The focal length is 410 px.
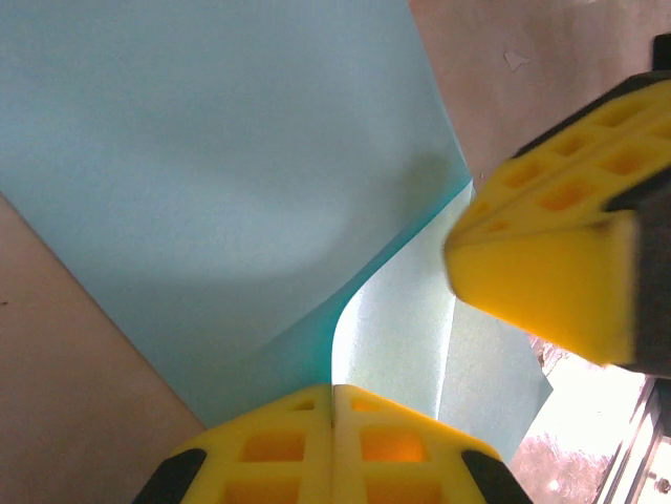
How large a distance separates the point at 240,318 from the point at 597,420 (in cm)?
20.9

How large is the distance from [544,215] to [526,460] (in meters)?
0.124

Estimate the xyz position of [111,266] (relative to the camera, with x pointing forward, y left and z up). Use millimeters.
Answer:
(67, 35, -2)

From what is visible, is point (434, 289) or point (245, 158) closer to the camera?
point (245, 158)

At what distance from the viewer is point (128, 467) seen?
0.070 metres

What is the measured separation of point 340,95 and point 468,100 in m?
0.051

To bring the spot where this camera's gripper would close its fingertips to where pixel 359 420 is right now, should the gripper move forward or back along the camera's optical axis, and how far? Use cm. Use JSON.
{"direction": "back", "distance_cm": 2.0}

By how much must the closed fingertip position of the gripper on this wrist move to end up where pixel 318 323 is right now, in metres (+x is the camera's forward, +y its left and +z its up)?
(0.000, 0.003, 0.019)

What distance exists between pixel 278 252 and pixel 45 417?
0.157ft

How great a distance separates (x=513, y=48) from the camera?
138mm

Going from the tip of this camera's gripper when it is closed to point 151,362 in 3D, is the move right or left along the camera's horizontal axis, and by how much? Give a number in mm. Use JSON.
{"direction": "left", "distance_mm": 32}

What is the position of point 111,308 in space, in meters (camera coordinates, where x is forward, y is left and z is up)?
(0.067, 0.036, -0.009)

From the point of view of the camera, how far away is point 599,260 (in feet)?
0.240

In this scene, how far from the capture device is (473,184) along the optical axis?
5.05 inches

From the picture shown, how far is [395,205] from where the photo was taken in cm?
10.7

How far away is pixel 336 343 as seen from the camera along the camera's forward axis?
97 millimetres

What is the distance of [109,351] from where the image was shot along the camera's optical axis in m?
0.068

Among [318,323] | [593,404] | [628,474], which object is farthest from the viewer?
[628,474]

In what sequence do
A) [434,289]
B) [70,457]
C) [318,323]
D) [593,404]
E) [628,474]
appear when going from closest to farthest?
[70,457], [318,323], [434,289], [593,404], [628,474]

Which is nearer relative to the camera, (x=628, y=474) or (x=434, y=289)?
(x=434, y=289)

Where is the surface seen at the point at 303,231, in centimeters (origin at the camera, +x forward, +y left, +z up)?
(9.0, 0.5, 0.5)

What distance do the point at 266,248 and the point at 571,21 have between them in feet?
0.541

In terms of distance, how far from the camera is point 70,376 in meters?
0.064

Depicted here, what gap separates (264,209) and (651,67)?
0.414ft

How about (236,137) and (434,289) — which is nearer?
(236,137)

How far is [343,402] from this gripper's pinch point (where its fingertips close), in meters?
0.014

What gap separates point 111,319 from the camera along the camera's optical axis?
0.222 ft
